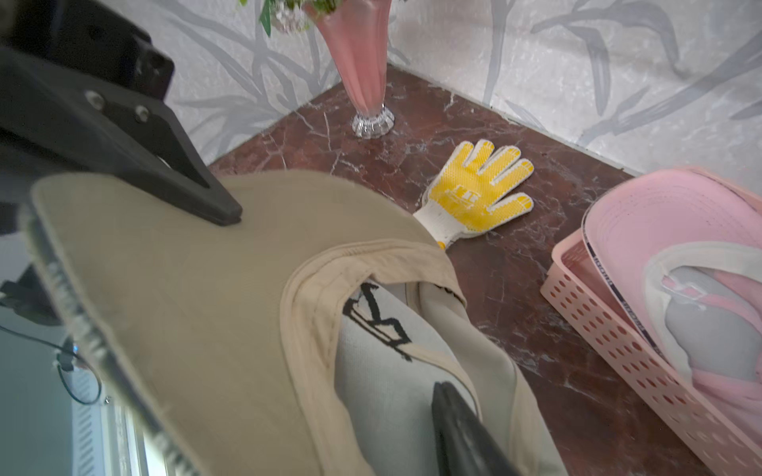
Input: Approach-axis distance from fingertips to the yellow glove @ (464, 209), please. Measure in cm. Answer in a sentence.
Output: The yellow glove @ (464, 209) lies ahead of the gripper tips, along the gripper axis, by 33.1cm.
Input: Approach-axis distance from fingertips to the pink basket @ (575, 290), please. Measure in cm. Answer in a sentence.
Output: The pink basket @ (575, 290) lies ahead of the gripper tips, along the gripper axis, by 16.7cm.
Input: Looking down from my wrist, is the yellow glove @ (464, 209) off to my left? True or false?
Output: false
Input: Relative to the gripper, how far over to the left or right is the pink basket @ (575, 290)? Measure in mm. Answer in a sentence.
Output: Relative to the jaws, the side-to-side position of the pink basket @ (575, 290) is 211mm to the right.
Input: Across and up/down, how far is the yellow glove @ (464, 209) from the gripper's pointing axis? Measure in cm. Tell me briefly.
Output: Go 14.0cm to the right and 5.8cm down.
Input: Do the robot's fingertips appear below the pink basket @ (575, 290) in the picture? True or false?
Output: True.
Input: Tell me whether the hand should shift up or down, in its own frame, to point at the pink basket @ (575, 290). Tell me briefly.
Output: The gripper should go down.
